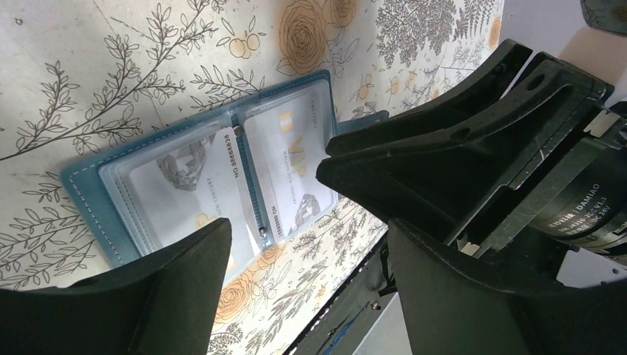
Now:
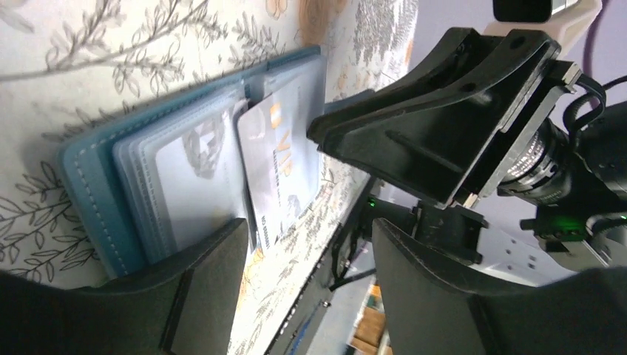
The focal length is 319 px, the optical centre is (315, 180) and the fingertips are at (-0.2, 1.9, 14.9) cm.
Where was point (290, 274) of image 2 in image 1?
[316, 277]
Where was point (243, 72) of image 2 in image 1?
[213, 110]
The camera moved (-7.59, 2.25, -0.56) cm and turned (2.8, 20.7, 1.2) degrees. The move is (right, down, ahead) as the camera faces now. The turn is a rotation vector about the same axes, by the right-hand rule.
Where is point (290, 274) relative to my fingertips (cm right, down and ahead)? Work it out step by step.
Same point in image 1: (316, 277)
Lens distortion: small
With the camera's turn undone = (316, 277) rotated by (-2.8, -20.7, -1.2) degrees = (197, 303)
Disparity in x = 197 − 290 = -93 px
Pixels from centre = 197 − 315 = -118 px
Depth = (focal length × move right − pixels from centre × move ahead) ÷ disparity = (319 × (-7.59) − (-118) × (-0.56)) ÷ (-93) = (-2421.21 − 66.08) ÷ (-93) = -2487.29 ÷ (-93) = 26.7 cm
Right of the camera = (x − centre x) × depth ÷ focal length = (290 − 315) × 26.7 ÷ 319 = -2.1 cm
Down from the camera = (y − centre y) × depth ÷ focal length = (274 − 180) × 26.7 ÷ 319 = 7.9 cm
Offset = (right, down, depth) − fingertips = (-2.1, 7.9, 26.7) − (-0.2, 1.9, 14.9) = (-1.9, 6.0, 11.8) cm
Would the fingertips close on that exact spot? no
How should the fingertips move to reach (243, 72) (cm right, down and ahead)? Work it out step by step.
Same point in image 1: (213, 110)
Lens distortion: small
With the camera's turn undone = (213, 110) rotated by (-2.8, -20.7, -1.2) degrees = (62, 117)
Disparity in x = 62 − 243 = -181 px
Pixels from centre = 62 − 315 = -253 px
Depth = (focal length × move right − pixels from centre × move ahead) ÷ disparity = (319 × (-7.59) − (-253) × (-0.56)) ÷ (-181) = (-2421.21 − 141.68) ÷ (-181) = -2562.89 ÷ (-181) = 14.2 cm
Right of the camera = (x − centre x) × depth ÷ focal length = (243 − 315) × 14.2 ÷ 319 = -3.2 cm
Down from the camera = (y − centre y) × depth ÷ focal length = (72 − 180) × 14.2 ÷ 319 = -4.8 cm
Offset = (right, down, depth) − fingertips = (-3.2, -4.8, 14.2) − (-0.2, 1.9, 14.9) = (-3.0, -6.7, -0.7) cm
Would the fingertips close on that exact spot? no
